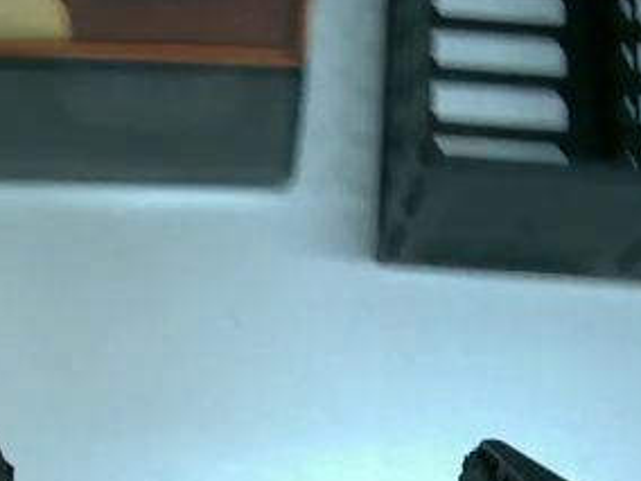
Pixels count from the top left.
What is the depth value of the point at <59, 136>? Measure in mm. About 303 millimetres from the camera.
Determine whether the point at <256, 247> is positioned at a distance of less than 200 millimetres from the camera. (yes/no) No
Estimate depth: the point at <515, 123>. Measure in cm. About 36.1 centimetres from the camera.
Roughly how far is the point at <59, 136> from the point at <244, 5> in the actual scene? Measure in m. That's roughly 0.095 metres.
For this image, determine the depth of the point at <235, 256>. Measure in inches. Somewhere near 13.0 inches.
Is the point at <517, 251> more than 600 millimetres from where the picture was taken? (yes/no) No
